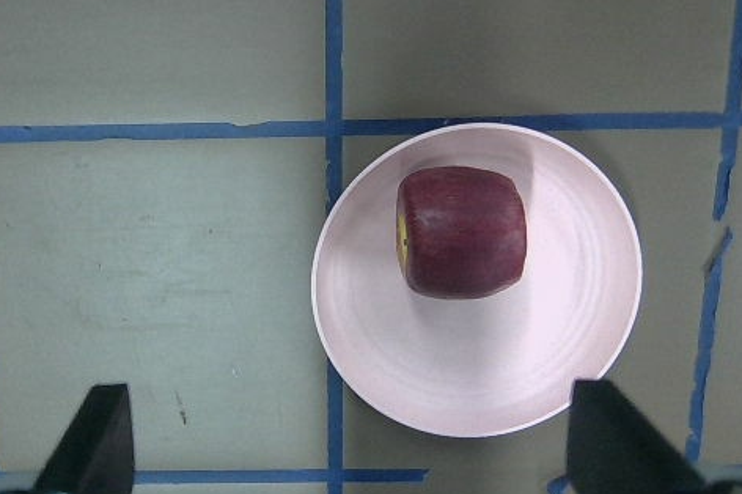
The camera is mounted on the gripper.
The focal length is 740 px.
Query: Would a small leftward shift of the gripper, as seen by the wrist camera, take it toward or away from the dark red apple?
Result: away from
Query: Nudging the wide pale pink plate at (x=488, y=367) so it sits further from the image's vertical centre line means moving it which way, left or right?
Result: right
